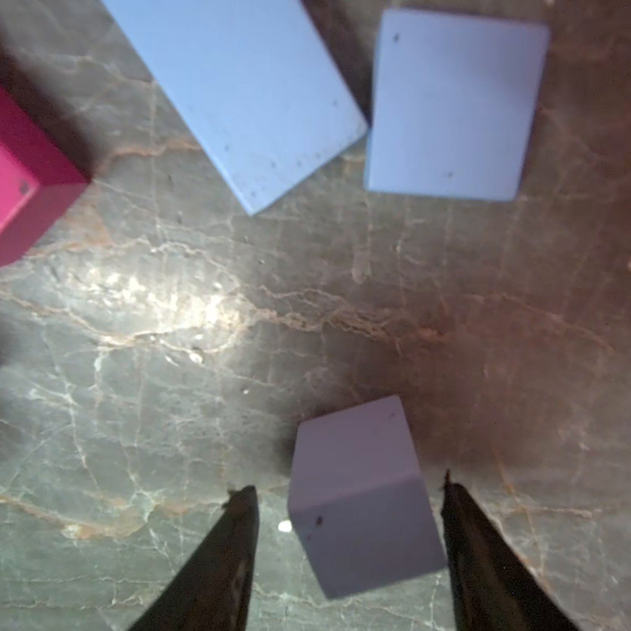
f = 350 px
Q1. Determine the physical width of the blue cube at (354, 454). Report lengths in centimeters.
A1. roughly 3.0 centimeters

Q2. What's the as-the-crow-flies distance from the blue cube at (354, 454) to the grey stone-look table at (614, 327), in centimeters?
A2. roughly 7.8 centimeters

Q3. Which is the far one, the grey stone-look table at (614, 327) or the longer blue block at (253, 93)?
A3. the grey stone-look table

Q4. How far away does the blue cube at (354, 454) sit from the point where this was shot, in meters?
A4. roughly 0.083 meters

